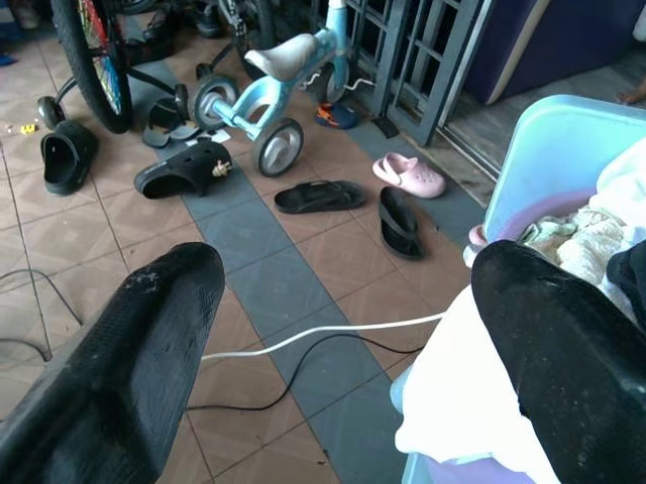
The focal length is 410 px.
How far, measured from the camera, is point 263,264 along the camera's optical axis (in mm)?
1006

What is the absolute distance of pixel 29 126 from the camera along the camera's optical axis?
3.969 feet

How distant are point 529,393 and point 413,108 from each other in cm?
133.2

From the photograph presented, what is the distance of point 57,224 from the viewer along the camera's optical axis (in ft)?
3.359

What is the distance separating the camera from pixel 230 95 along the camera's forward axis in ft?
3.942

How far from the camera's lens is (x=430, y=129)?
1.244 metres

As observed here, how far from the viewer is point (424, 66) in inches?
46.94

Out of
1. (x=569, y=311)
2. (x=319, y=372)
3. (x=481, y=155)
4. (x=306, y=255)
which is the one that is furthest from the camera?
(x=481, y=155)

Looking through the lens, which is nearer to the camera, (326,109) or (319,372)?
(319,372)

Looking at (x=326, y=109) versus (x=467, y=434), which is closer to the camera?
(x=467, y=434)

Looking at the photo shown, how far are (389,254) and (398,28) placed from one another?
0.631 meters

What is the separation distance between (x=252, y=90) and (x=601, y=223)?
1.013 m

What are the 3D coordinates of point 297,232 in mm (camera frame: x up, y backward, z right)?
(28, -1070, -74)

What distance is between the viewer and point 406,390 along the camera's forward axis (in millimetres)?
345

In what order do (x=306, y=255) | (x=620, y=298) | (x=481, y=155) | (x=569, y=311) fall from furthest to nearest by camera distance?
(x=481, y=155), (x=306, y=255), (x=620, y=298), (x=569, y=311)

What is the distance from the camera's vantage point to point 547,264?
79 millimetres

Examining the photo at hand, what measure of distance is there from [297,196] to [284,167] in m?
0.102

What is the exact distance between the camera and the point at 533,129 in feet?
1.257

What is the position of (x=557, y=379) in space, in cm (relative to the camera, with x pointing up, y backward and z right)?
(-2.3, -6.9, 3.9)

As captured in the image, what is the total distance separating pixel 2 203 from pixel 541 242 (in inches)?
48.71

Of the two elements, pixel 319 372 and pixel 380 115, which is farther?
pixel 380 115

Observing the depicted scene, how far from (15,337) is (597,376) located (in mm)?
1068

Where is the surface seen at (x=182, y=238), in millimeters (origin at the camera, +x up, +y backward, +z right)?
(12, -1032, -360)
